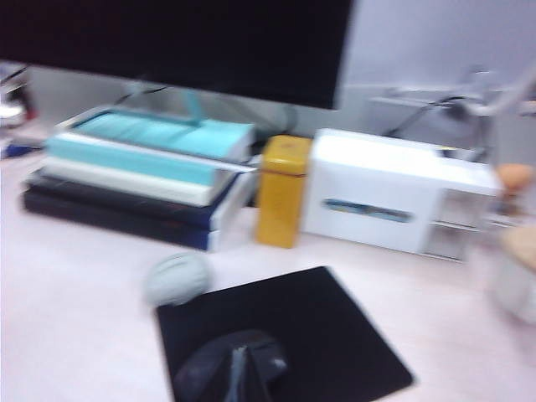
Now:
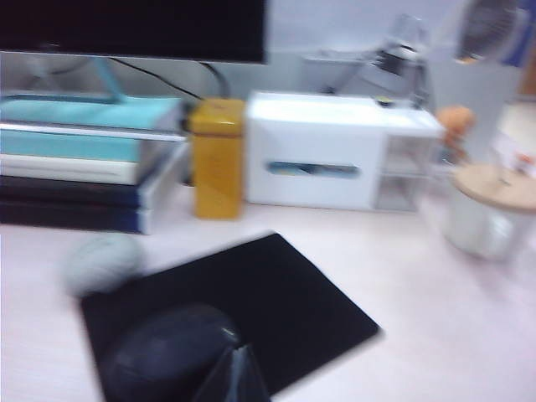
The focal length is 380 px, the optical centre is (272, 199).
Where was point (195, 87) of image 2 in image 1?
[268, 113]
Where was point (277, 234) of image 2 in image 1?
[328, 267]
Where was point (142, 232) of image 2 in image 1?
[210, 250]
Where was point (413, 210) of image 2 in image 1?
[462, 260]
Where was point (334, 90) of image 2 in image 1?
[399, 130]
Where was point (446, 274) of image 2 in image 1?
[486, 331]
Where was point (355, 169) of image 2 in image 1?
[409, 214]
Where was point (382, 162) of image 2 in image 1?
[435, 211]
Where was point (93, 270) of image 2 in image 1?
[171, 286]
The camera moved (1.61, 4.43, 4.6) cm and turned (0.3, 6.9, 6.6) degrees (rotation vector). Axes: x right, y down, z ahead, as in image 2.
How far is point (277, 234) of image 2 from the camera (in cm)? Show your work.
Same point in image 1: (328, 267)
Lens distortion: small
With the camera's turn undone = (328, 267) rotated by (-0.3, -6.9, -6.6) degrees = (289, 264)
Disparity in y = 264 - 234 = 30 px
Pixels from centre = 264 - 199 = 65 px
Depth = (focal length * move down - pixels from centre * move ahead) / disparity = (380 * 4.43 - 65 * 4.6) / 30 = (1683.4 - 299) / 30 = 1384.4 / 30 = 46.1 cm
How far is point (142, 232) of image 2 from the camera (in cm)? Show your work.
Same point in image 1: (210, 250)
Lens distortion: small
With the camera's turn undone = (210, 250) rotated by (-0.3, -6.9, -6.6) degrees = (169, 263)
Disparity in y = 263 - 232 = 31 px
Pixels from centre = 263 - 199 = 64 px
Depth = (focal length * move down - pixels from centre * move ahead) / disparity = (380 * 4.43 - 64 * 4.6) / 31 = (1683.4 - 294.4) / 31 = 1389 / 31 = 44.8 cm
